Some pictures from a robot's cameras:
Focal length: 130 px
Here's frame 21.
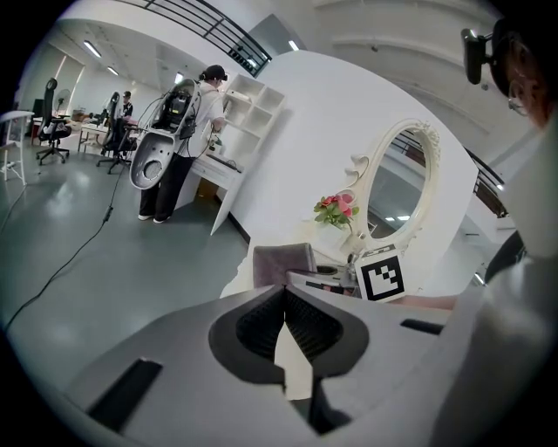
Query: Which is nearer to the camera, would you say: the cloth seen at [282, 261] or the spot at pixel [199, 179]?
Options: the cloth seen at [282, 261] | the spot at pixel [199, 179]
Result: the cloth seen at [282, 261]
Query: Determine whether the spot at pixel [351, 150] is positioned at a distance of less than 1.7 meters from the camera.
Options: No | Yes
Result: Yes
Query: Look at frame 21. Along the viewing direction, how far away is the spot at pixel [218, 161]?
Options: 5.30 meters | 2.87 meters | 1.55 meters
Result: 1.55 meters
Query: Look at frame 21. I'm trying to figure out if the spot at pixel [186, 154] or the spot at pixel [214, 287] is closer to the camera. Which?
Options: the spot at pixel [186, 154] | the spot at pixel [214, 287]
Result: the spot at pixel [186, 154]
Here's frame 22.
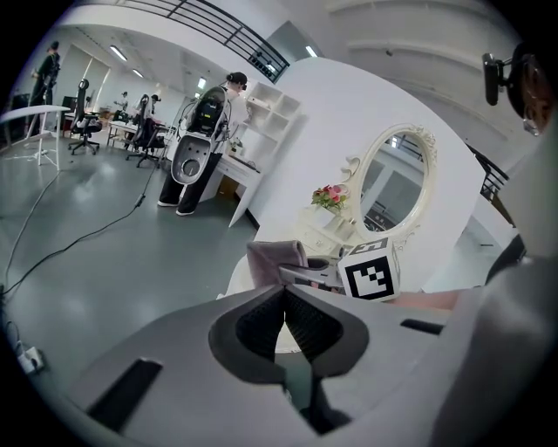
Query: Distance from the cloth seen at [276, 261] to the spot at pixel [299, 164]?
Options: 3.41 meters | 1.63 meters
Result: 1.63 meters
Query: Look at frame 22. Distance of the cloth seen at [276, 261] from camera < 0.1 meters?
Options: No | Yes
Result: No
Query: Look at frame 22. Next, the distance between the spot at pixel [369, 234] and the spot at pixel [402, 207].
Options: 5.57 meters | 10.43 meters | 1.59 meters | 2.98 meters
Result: 2.98 meters
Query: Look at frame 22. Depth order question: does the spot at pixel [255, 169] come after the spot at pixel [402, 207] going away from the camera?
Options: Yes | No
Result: No
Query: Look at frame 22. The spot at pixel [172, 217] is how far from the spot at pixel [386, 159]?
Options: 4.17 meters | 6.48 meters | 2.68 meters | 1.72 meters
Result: 4.17 meters
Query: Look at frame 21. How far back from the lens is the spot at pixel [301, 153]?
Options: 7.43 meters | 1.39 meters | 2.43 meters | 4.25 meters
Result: 1.39 meters
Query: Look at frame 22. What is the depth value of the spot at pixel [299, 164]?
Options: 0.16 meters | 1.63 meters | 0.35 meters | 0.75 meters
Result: 1.63 meters
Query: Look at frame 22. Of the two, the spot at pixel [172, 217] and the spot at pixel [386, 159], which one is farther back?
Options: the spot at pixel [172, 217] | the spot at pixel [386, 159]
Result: the spot at pixel [386, 159]
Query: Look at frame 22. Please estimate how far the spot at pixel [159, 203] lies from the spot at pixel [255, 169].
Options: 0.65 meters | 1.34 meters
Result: 1.34 meters
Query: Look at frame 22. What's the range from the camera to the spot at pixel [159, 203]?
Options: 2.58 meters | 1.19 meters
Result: 1.19 meters
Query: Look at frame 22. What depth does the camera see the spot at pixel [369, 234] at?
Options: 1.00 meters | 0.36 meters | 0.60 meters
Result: 0.60 meters
